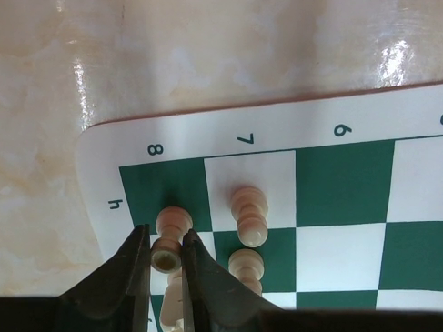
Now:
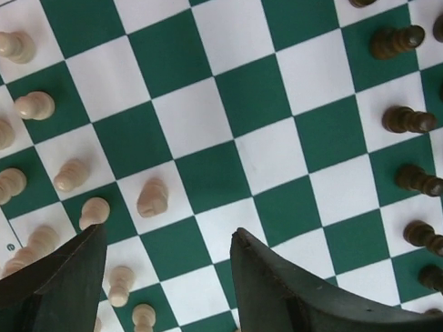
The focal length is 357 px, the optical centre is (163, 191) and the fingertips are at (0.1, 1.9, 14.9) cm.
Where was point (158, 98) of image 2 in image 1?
[388, 291]
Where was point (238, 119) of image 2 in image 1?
out of view
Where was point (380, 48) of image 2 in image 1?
out of view
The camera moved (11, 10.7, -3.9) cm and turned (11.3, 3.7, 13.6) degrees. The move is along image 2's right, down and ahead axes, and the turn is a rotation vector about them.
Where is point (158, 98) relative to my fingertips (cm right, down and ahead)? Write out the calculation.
Match in image 1: (388, 291)
Lens distortion: small
Corrected for the turn = (388, 291) rotated by (-11.3, -3.7, -13.6) degrees = (395, 309)
Shift in x = 395 - 158 = 237 px
Pixels from centre = 395 - 163 = 232 px
Depth = (focal length × move right - pixels from centre × move ahead) / shift = (357 × 11 - 232 × (-3.9)) / 237 = (3927 - (-904.8)) / 237 = 4831.8 / 237 = 20.4 cm
Right of the camera = (x - centre x) × depth / focal length = (158 - 163) × 20.4 / 357 = -0.3 cm
Down from the camera = (y - centre y) × depth / focal length = (98 - 191) × 20.4 / 357 = -5.3 cm
From the fingertips = (right, down, depth) - fingertips = (-0.3, -5.3, 20.4) - (0.1, 1.9, 14.9) = (-0.4, -7.2, 5.5) cm
Would the fingertips close on that exact spot? no
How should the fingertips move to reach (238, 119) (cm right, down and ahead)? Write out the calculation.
Match in image 1: out of view, so can't triangulate
Depth ≈ 20.5 cm
Right of the camera = (x - centre x) × depth / focal length = (238 - 163) × 20.5 / 357 = 4.3 cm
Down from the camera = (y - centre y) × depth / focal length = (119 - 191) × 20.5 / 357 = -4.1 cm
From the fingertips = (right, down, depth) - fingertips = (4.3, -4.1, 20.5) - (0.1, 1.9, 14.9) = (4.2, -6.0, 5.6) cm
Would the fingertips close on that exact spot? no
